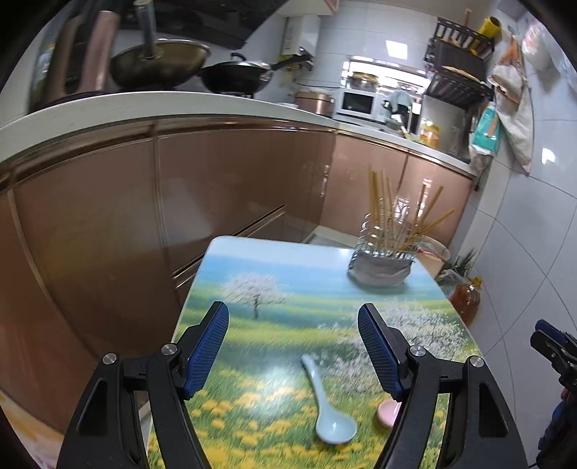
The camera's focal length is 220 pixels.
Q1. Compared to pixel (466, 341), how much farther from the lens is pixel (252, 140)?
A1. 7.8 inches

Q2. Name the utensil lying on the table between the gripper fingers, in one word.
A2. Spoon

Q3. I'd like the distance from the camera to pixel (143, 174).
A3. 11.7 inches

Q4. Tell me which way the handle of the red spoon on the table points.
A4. The spoon is pale blue, not red.

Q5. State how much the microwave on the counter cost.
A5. I can't tell the microwave's price from a photo.

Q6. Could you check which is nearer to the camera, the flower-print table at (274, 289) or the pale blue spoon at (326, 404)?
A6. the pale blue spoon

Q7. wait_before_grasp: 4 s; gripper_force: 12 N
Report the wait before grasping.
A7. The wait before grasping is 4 s.

